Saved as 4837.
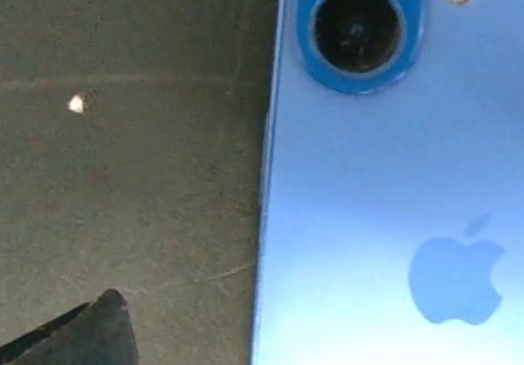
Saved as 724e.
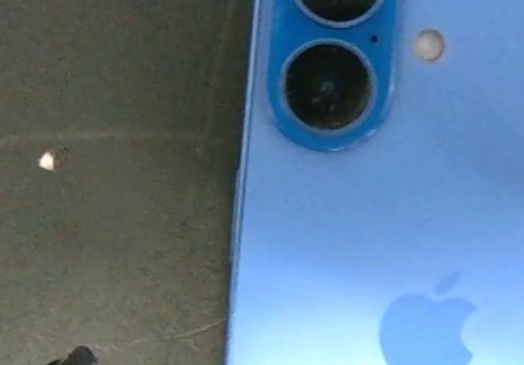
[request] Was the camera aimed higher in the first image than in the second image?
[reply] no
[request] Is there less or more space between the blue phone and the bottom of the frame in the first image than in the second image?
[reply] more
